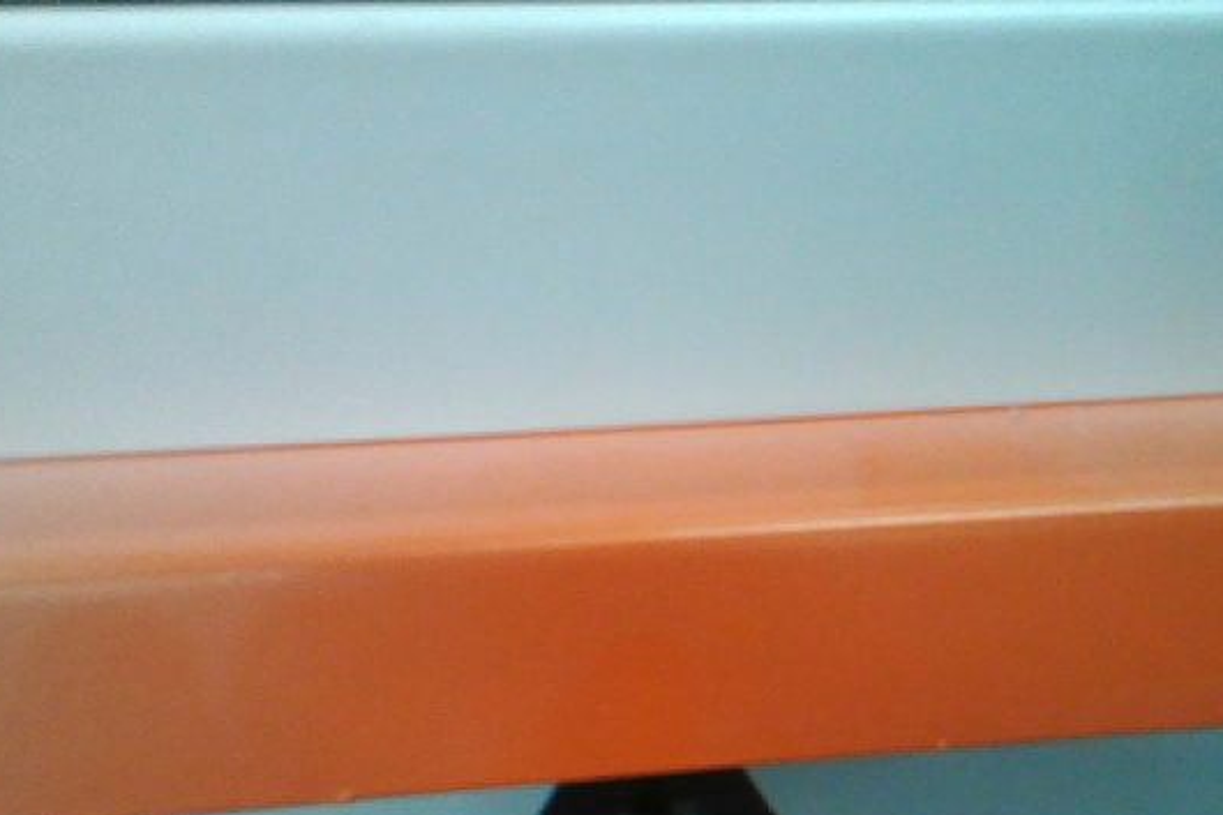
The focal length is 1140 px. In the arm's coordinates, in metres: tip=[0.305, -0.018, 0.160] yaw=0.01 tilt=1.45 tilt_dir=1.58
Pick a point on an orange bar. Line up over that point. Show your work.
Orange bar: at (670, 626)
Going straight down, the gripper lands at: (648, 787)
Error right in the image ~ 0.002 m
Error up in the image ~ -0.018 m (measured in the arm's xy plane; from this camera angle, the point appears above the landing spot)
Image right, in the arm's axes = (cos(yaw), sin(yaw)) = (cos(0.01), sin(0.01)) = (1.000, 0.010)
Image up, in the arm's axes = (-sin(yaw), cos(yaw)) = (-0.010, 1.000)
Move = error right * image right + error up * image up = 0.002 * (1.000, 0.010) + (-0.018) * (-0.010, 1.000) = (0.002, -0.018) m
Target = tip + move = (0.305, -0.018) + (0.002, -0.018) = (0.307, -0.036) m
Length of the move = sqrt(0.002**2 + (-0.018)**2) = 0.018 m
Lined up to begin with (within 0.02 m)? 0.018 < 0.02, so yes
